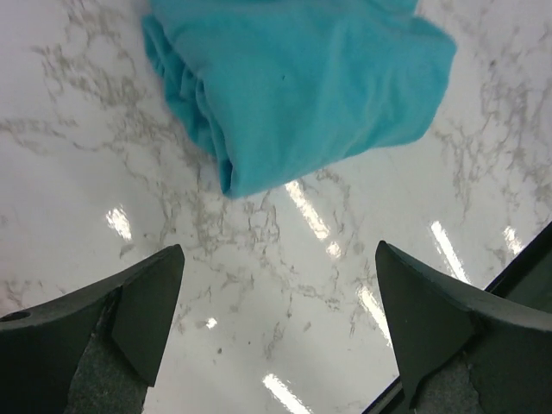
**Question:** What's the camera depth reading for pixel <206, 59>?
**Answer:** Roughly 0.207 m.

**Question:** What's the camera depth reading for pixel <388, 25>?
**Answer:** Roughly 0.241 m.

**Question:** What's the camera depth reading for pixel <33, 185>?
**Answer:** Roughly 0.235 m.

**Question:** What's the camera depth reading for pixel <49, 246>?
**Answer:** Roughly 0.245 m.

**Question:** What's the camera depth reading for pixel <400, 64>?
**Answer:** Roughly 0.242 m.

